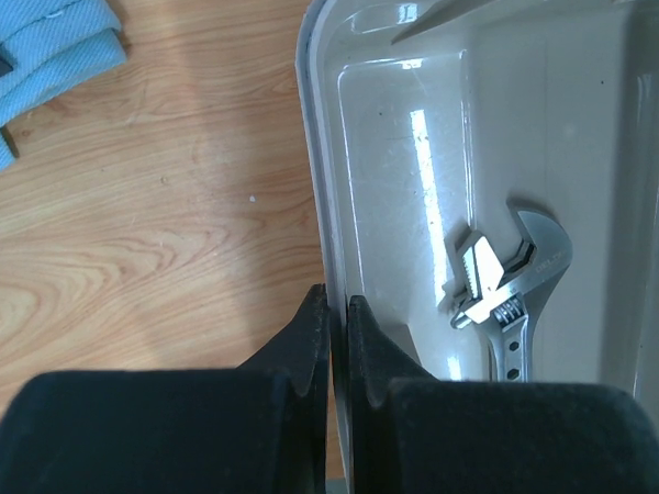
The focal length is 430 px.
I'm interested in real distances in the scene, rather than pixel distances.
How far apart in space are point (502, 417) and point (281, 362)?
0.058 m

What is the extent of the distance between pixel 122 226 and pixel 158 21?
0.095m

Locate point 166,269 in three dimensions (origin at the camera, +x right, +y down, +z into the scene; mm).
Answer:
(-83, 11, 221)

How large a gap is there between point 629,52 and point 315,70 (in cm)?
18.9

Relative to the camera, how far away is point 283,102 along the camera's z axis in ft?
0.656

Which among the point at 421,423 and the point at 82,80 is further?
the point at 82,80

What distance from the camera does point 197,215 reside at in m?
0.213

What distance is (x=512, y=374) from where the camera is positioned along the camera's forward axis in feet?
0.805

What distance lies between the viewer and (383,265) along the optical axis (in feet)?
0.736

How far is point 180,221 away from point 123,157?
0.126ft

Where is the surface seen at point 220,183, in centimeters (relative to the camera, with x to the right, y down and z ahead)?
(-5.3, -3.1, 20.9)

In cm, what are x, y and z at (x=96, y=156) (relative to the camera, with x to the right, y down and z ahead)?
(-10.7, -4.1, 19.8)

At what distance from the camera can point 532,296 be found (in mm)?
236

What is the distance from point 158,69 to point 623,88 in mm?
226

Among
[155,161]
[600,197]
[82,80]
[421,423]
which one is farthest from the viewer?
[600,197]

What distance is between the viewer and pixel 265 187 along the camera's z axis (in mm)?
213

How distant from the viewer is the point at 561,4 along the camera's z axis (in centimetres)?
19.5

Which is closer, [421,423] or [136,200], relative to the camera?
[421,423]

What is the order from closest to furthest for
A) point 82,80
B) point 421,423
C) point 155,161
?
point 421,423 < point 82,80 < point 155,161

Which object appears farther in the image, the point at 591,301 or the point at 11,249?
the point at 591,301

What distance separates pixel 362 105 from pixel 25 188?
16.0 cm

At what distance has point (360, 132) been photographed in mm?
202

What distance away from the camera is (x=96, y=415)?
0.032 m
